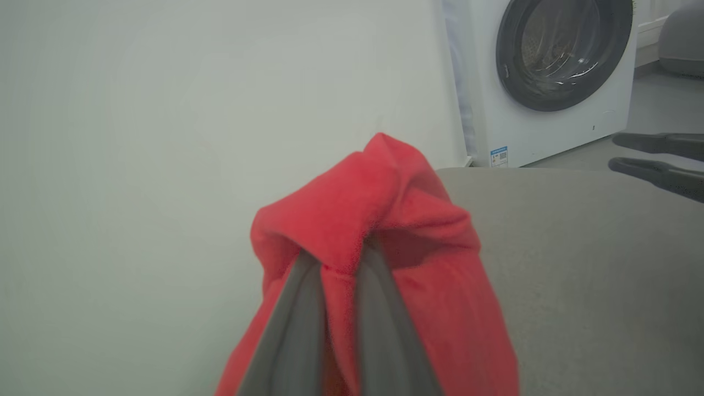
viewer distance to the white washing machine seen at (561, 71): 77.3 centimetres
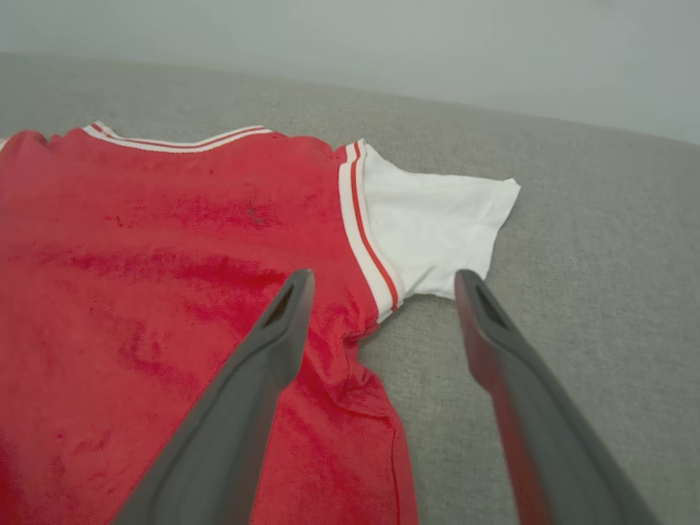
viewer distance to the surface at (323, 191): 24.4 centimetres
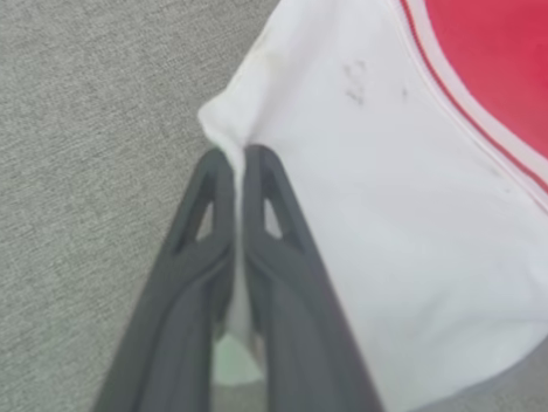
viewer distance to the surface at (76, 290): 19.0 centimetres
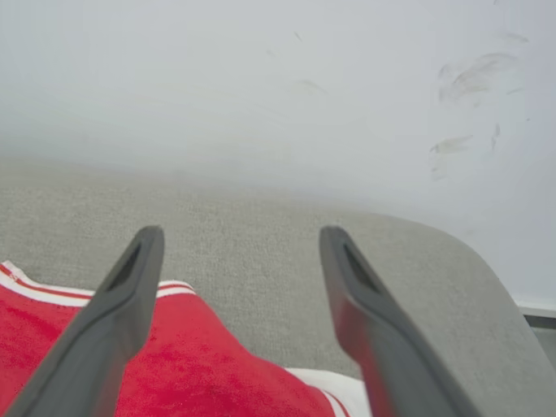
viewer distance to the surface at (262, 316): 28.7 centimetres
